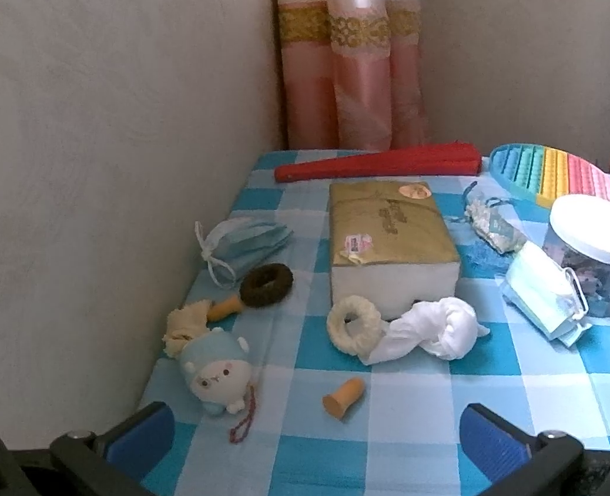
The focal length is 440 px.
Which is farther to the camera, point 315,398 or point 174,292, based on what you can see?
point 174,292

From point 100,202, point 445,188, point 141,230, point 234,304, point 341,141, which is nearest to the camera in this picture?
point 100,202

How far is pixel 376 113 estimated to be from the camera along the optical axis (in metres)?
0.667

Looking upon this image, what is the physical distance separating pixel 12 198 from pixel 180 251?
0.673 feet

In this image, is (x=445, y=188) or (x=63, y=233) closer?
(x=63, y=233)

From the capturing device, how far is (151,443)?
116 mm

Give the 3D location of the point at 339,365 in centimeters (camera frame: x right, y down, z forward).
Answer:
(2.4, 8.3, 30.4)

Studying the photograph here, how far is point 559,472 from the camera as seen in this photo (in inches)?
2.69

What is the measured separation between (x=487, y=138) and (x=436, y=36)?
1.151 feet

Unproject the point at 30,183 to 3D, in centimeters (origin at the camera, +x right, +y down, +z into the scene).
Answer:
(-13.5, -3.6, 18.5)

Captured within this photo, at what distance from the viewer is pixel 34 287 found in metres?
0.190

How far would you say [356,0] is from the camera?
56.6 centimetres

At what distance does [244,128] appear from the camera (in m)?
0.558

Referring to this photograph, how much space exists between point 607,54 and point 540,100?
279 mm

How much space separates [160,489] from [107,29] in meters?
0.288

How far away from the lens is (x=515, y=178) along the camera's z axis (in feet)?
1.730

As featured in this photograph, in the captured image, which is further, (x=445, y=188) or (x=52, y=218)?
(x=445, y=188)

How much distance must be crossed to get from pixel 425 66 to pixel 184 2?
3.194 feet

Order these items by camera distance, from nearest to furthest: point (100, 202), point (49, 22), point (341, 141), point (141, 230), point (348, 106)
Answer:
point (49, 22) < point (100, 202) < point (141, 230) < point (348, 106) < point (341, 141)

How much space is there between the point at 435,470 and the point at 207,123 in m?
0.374

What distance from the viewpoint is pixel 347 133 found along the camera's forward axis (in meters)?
0.706

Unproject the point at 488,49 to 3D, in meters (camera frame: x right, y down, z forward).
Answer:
(0.511, -0.586, 1.088)

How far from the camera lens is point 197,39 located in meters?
0.380
